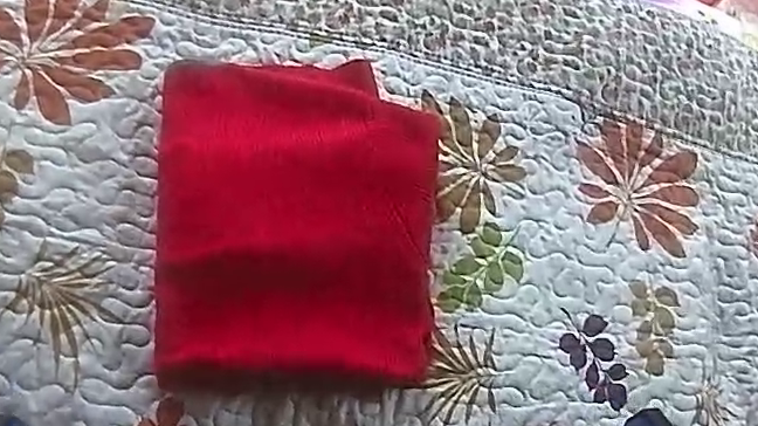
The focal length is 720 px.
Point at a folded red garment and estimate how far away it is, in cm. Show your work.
Location: (293, 229)
Endpoints: (156, 224), (434, 224)
Span in pixels = 434 − 156 = 278 px
Real span ≈ 23.3 cm
Distance from the camera = focal length × real span / span in pixels = 720 × 23.3 / 278 = 60.3 cm
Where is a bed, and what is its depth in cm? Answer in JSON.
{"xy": [560, 332], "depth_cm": 61.4}
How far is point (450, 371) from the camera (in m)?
0.58
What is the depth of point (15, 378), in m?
0.49
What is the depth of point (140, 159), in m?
0.58
